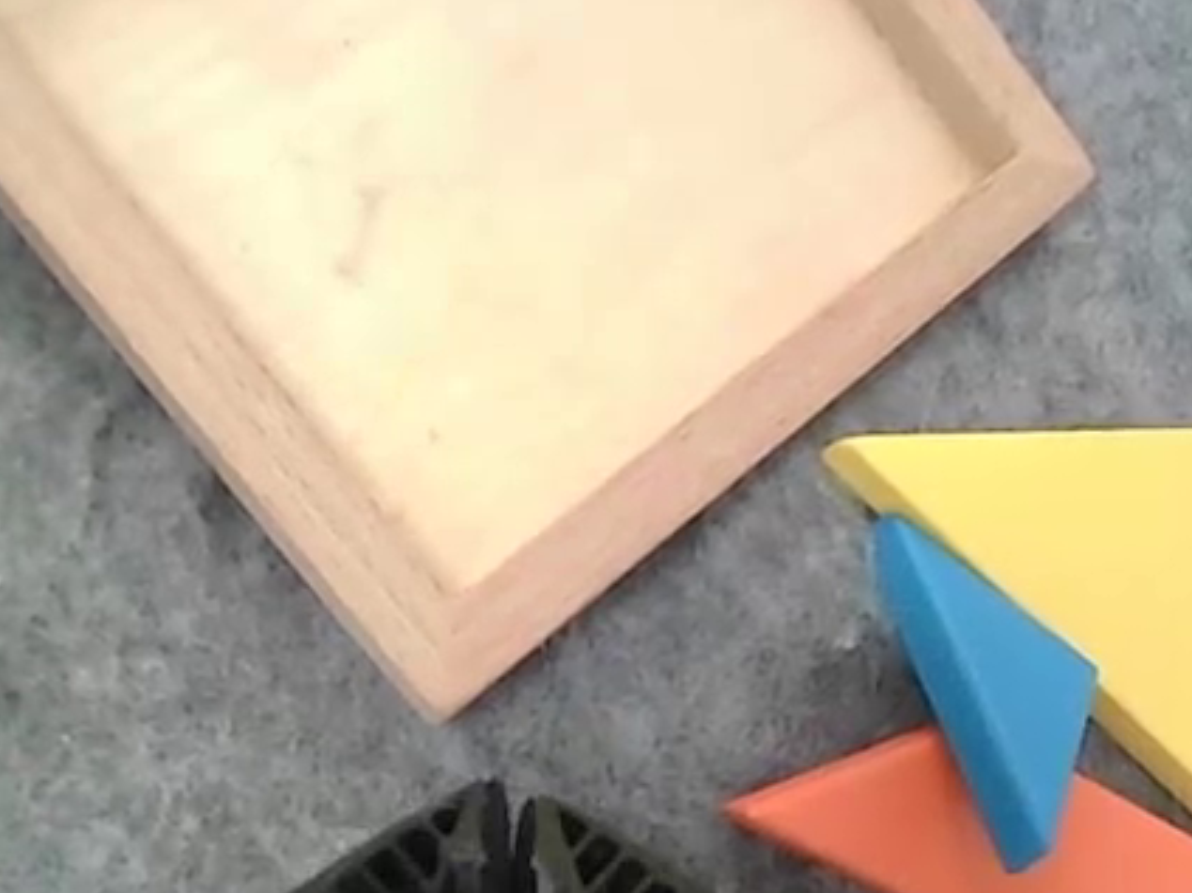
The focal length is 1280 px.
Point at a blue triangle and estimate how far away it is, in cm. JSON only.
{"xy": [982, 688], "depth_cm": 15.7}
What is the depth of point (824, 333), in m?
0.17
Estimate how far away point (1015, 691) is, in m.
0.16
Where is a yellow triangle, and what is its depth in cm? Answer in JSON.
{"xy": [1151, 598], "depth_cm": 17.3}
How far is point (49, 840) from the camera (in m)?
0.14
